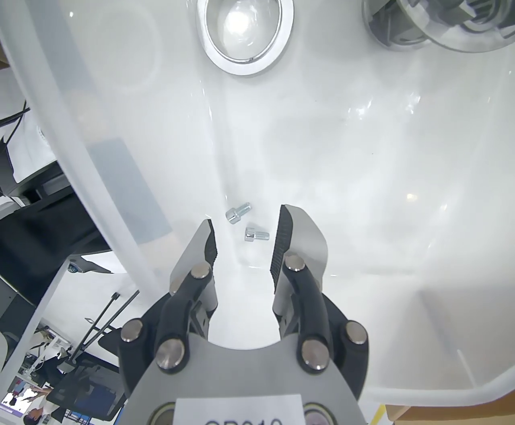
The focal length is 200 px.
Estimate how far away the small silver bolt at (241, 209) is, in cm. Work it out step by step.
True size ≈ 2.6 cm
Edge pixels: (227, 220), (250, 204)
Size in pixels = sqrt((250 - 227)^2 + (220 - 204)^2) = 28 px
Distance = focal length * true size / size in pixels = 200 * 2.6 / 28 = 18.6 cm
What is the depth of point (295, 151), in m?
0.138
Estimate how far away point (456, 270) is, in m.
0.166
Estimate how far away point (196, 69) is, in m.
0.121
